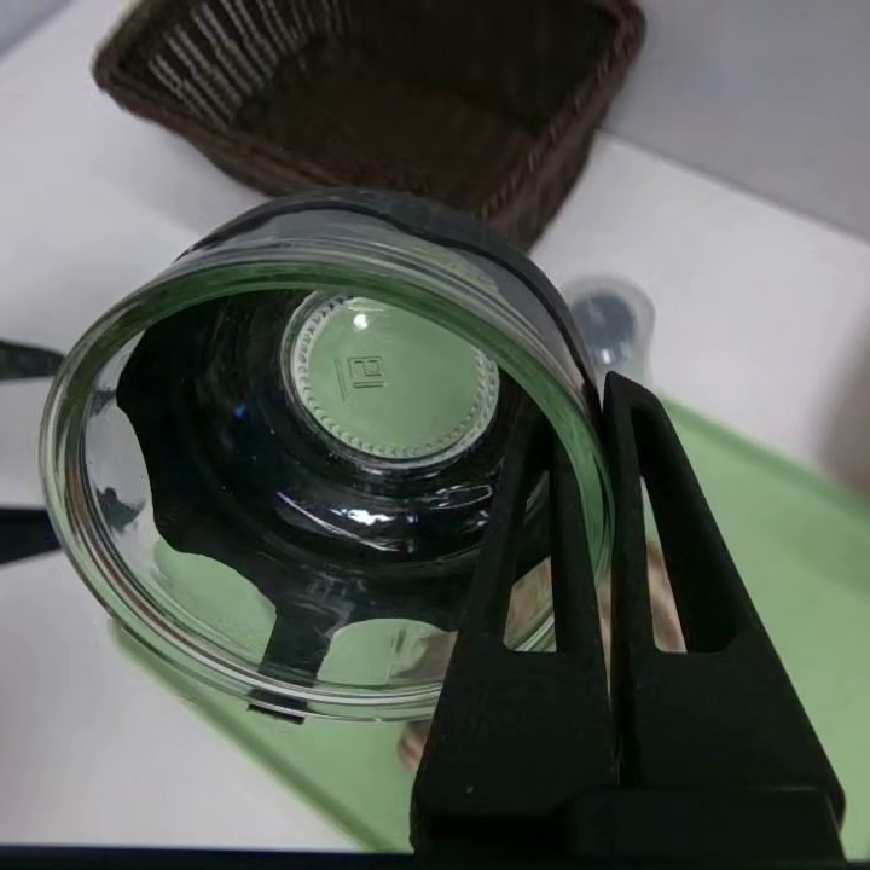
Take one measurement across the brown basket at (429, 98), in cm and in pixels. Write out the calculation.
Real size ~ 25.1 cm
Edge pixels: (160, 123), (598, 123)
Apparent size = 598 - 160 = 438 px
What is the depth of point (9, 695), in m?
0.403
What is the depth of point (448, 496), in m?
0.127
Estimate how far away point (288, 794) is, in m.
0.369
